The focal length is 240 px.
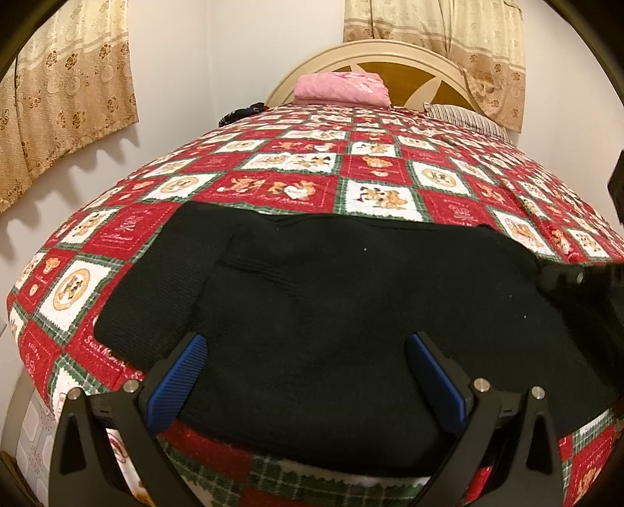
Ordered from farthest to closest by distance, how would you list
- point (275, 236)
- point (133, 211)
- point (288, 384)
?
point (133, 211)
point (275, 236)
point (288, 384)

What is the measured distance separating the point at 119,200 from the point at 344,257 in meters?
0.349

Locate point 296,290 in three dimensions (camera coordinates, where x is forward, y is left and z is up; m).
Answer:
(0.127, 0.005, -0.013)

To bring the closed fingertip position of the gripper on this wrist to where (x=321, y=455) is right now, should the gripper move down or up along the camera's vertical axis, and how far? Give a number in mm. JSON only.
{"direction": "down", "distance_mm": 39}

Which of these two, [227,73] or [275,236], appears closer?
[275,236]

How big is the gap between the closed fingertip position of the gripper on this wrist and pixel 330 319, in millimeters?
21

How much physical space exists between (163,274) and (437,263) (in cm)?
17.3

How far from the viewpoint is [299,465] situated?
0.074m

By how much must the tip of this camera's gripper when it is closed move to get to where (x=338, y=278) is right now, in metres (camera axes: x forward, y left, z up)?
(0.002, -0.018, 0.028)

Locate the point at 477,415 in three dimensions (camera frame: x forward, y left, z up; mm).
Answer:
(51, -56, -49)

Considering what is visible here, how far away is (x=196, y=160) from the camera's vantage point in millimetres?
378

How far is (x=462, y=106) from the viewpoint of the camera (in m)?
1.162

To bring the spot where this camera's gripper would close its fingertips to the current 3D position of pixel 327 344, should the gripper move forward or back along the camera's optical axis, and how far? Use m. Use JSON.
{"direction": "back", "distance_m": 0.024}

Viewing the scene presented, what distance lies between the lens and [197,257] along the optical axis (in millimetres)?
141

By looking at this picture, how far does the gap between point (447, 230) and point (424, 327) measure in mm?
87

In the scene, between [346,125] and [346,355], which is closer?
[346,355]

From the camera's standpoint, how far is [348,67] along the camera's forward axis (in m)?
1.227

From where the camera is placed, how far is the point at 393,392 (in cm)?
8.6

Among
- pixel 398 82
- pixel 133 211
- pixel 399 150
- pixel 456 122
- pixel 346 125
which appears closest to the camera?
pixel 133 211

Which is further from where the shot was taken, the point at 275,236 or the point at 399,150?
the point at 399,150

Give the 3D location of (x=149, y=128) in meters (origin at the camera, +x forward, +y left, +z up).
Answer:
(1.035, 0.940, 0.819)

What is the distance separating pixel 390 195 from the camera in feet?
0.794

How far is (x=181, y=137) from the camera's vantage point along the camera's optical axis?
1332mm

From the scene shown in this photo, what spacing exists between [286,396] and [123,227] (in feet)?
0.828

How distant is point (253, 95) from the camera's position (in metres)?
1.480

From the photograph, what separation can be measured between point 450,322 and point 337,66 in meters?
1.824

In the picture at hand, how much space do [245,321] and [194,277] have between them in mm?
45
